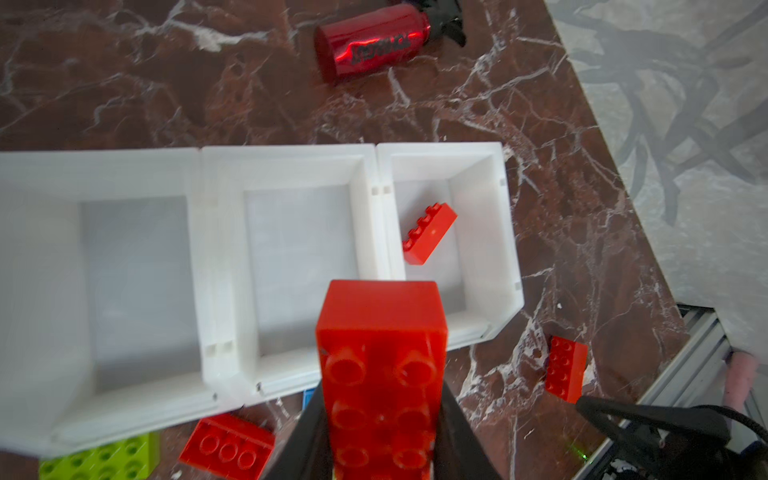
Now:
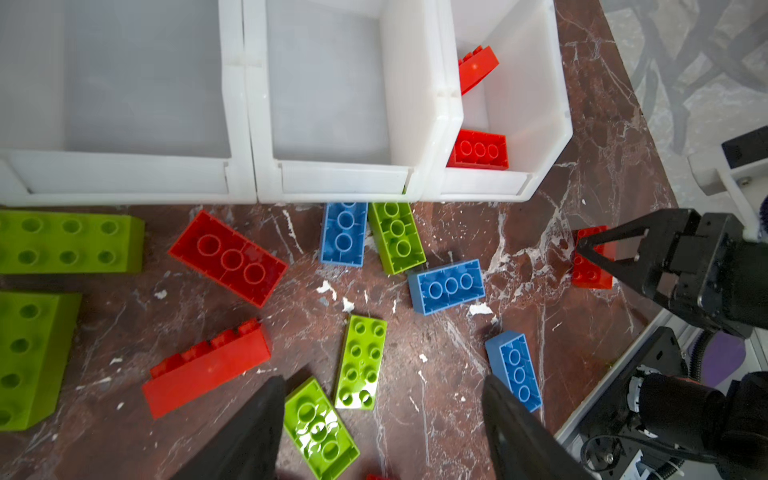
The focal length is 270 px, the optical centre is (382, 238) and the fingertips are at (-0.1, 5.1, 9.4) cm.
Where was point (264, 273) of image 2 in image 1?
[254, 457]
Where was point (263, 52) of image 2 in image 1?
[232, 332]
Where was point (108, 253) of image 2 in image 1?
[134, 468]
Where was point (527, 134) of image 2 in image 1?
[488, 287]
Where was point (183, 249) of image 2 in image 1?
[189, 452]
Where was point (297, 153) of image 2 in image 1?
[279, 328]
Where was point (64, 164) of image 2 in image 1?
[93, 430]
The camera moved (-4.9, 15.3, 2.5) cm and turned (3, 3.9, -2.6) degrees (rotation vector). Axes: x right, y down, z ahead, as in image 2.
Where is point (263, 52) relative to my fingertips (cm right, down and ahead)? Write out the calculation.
Match in image 1: (232, 332)
Lens distortion: small
Without the rotation = (232, 332) rotated by (-3, -3.9, 2.6) degrees = (199, 345)
Shift in y = 345 - 52 = 293 px
Pixels from centre = 345 - 238 = 107 px
Depth = (focal length * move down - pixels from centre * move ahead) / shift = (270 * 15.3 - 107 * 2.5) / 293 = (4131 - 267.5) / 293 = 3863.5 / 293 = 13.2 cm
Right of the camera: about -5.8 cm
Down from the camera: about -8.6 cm
From the fingertips = (right, down, depth) - fingertips = (-5.8, -8.6, 13.2) - (-0.1, 5.1, 9.4) = (-5.7, -13.7, 3.8) cm
Would closing now pinch that exact spot? no
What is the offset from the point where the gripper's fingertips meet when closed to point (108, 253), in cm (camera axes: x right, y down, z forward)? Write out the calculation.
Match in image 1: (134, 468)
Lens distortion: small, but non-square pixels can throw off triangulation
Estimated depth: about 15.7 cm
Right of the camera = (x - centre x) * depth / focal length = (108 - 382) * 15.7 / 270 = -15.9 cm
Down from the camera = (y - centre y) * depth / focal length = (253 - 238) * 15.7 / 270 = 0.9 cm
From the fingertips = (right, down, depth) - fingertips = (-15.9, 0.9, 15.7) - (-0.1, 5.1, 9.4) = (-15.8, -4.2, 6.3) cm
Would closing now pinch that exact spot? no
